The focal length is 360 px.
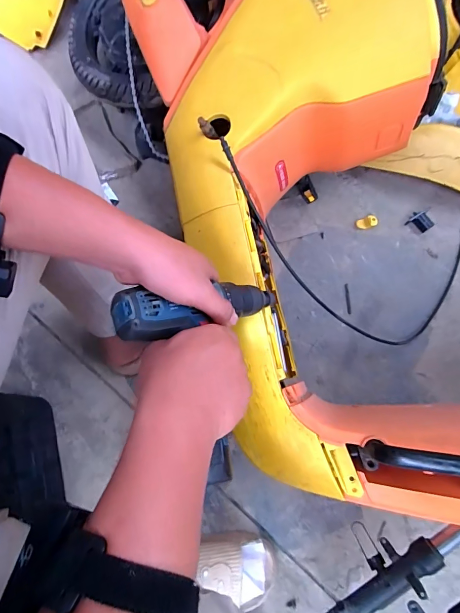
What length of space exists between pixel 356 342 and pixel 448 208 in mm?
355

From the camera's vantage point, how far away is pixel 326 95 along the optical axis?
0.516 meters

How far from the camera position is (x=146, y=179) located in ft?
2.582

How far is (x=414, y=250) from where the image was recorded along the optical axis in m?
0.749

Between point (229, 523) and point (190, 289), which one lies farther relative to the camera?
point (229, 523)

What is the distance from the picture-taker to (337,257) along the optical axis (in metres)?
0.752

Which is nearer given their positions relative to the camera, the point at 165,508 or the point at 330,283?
the point at 165,508

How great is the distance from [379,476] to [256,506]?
321 mm

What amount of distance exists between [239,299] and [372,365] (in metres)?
0.415

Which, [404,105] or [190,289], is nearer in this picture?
[190,289]

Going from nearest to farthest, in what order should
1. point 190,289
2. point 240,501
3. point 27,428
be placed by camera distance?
point 190,289 → point 27,428 → point 240,501

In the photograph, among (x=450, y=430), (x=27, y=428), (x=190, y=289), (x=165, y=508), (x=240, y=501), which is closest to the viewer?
(x=165, y=508)

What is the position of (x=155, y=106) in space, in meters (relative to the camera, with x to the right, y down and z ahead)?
(-0.145, -0.388, 0.702)

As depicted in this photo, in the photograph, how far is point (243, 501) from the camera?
2.117 feet

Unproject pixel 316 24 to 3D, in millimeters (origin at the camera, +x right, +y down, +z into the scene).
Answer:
(121, -393, 505)

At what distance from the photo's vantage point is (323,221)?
769mm

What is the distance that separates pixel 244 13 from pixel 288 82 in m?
0.138

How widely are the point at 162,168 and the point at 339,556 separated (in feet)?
2.692

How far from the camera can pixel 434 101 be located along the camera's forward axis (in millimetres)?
573

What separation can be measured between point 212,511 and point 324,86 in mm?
712

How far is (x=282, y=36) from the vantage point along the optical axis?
1.659 ft

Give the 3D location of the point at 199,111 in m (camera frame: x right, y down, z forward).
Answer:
(-0.044, -0.288, 0.534)

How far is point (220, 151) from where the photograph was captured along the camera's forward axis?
51.0 centimetres
